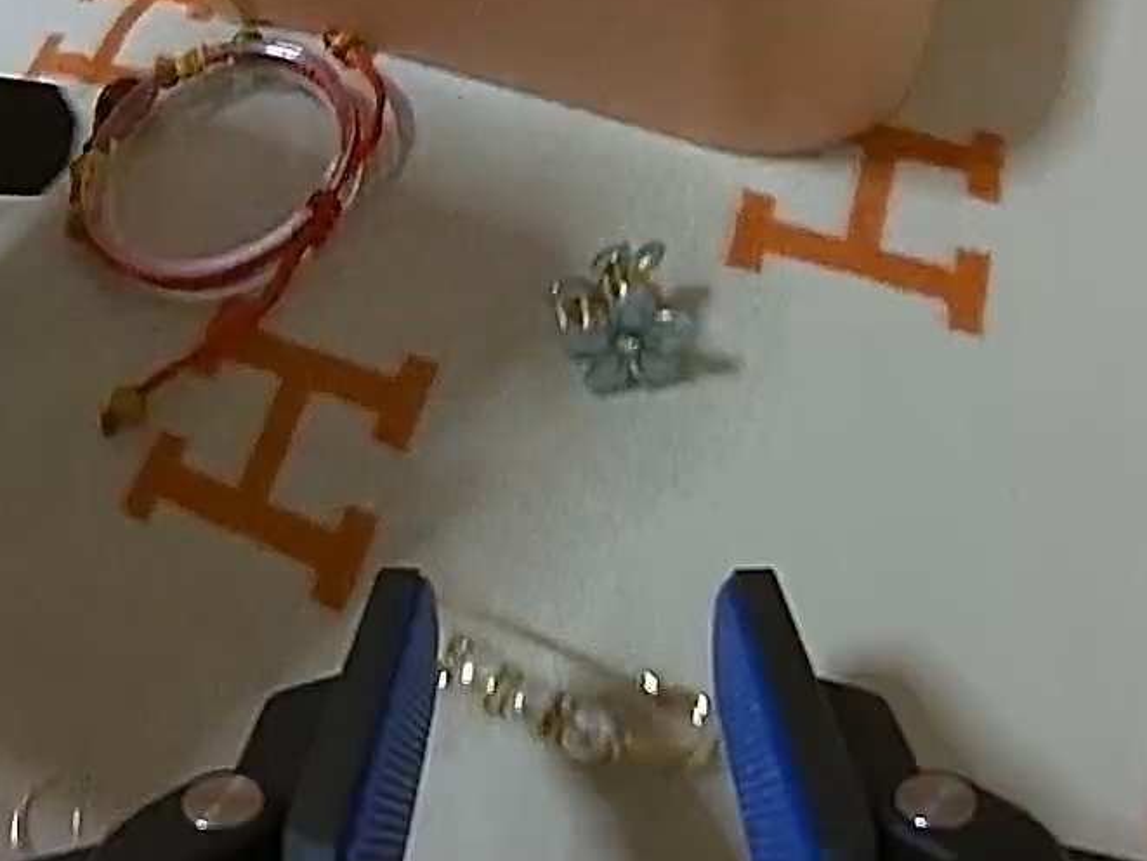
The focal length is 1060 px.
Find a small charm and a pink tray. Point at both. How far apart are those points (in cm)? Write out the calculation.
Small charm: at (622, 328), depth ≈ 17.4 cm
Pink tray: at (670, 39), depth ≈ 17.2 cm
Difference across the image ≈ 4.9 cm
Depth difference = 17.4 - 17.2 = 0.2 cm
Distance = √(difference across the image² + depth difference²) = √(4.9² + 0.2²) = 4.9 cm
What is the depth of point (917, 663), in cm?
14.2
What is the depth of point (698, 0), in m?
0.161
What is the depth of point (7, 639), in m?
0.159
